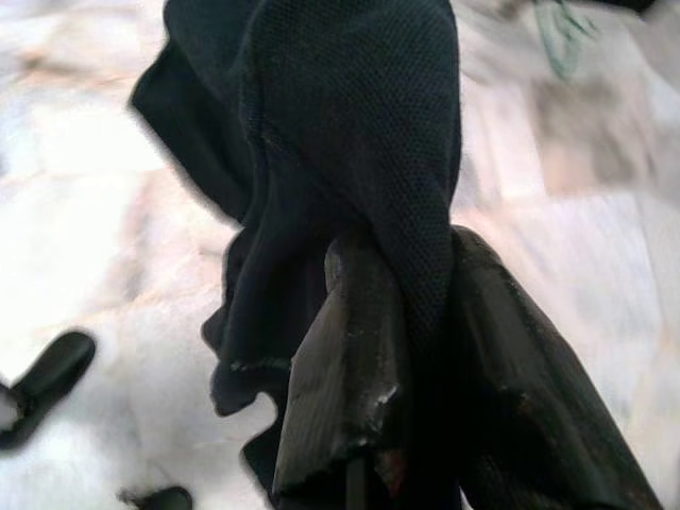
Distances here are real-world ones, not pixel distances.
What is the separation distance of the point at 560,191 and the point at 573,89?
0.832 ft

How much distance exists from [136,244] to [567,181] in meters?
0.812

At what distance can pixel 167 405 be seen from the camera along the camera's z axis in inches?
24.27

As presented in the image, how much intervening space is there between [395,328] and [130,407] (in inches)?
26.31

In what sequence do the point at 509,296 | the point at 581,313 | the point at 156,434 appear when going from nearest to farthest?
1. the point at 509,296
2. the point at 156,434
3. the point at 581,313

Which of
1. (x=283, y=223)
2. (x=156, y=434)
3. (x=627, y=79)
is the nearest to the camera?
(x=283, y=223)

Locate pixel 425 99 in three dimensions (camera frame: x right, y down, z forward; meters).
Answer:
(0.014, -0.025, 0.071)

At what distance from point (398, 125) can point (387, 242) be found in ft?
0.063

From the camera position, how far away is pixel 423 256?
0.067 meters

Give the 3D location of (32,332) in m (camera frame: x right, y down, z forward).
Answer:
(-0.450, 0.118, 0.609)

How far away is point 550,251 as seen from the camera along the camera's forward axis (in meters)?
0.816

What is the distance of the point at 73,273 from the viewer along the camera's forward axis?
641mm

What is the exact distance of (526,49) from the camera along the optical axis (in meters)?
0.936

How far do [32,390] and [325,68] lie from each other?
0.692 meters

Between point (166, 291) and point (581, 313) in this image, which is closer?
point (166, 291)

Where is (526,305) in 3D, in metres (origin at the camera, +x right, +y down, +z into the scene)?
(0.026, 0.008, 0.061)

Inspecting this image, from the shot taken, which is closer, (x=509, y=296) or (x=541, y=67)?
(x=509, y=296)

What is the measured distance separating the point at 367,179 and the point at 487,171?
0.820 meters

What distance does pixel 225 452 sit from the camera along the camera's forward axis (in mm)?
614

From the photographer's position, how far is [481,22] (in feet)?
3.073

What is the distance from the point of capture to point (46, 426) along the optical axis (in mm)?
583

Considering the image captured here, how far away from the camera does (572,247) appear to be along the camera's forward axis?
825 mm

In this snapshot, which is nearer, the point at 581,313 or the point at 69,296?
the point at 69,296
